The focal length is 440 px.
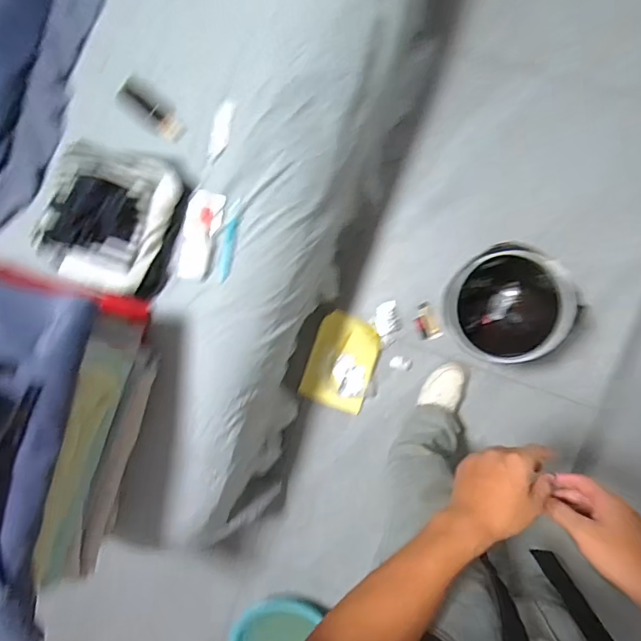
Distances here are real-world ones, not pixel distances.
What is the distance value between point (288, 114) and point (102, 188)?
360mm

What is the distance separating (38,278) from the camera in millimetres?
905

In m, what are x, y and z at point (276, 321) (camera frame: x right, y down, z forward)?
(-0.091, 0.003, 0.918)

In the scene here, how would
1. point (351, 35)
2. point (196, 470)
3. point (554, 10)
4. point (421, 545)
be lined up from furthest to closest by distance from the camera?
1. point (554, 10)
2. point (196, 470)
3. point (351, 35)
4. point (421, 545)

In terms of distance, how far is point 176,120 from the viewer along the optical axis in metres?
0.84

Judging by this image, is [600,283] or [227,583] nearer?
[600,283]

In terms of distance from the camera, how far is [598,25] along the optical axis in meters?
1.18

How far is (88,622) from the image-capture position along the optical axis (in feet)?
5.23

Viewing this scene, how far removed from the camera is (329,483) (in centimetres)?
132.5

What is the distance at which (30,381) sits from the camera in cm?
59.9

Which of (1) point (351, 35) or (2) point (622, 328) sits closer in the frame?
(1) point (351, 35)

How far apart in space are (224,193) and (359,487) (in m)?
0.92

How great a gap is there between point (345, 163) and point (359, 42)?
0.22 m

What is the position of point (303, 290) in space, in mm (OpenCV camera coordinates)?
(-37, -66, 982)

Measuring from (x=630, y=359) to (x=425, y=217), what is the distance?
2.166ft

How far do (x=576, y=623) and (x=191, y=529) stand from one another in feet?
2.47

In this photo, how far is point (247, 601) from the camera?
1484mm

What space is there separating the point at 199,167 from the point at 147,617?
61.75 inches

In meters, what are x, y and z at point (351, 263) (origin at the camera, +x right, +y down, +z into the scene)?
(0.089, -0.161, 1.243)

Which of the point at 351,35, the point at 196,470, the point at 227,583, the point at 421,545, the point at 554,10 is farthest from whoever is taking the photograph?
the point at 227,583

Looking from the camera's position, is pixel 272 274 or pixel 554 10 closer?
pixel 272 274

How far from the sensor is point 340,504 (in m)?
1.32

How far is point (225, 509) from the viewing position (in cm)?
105.3
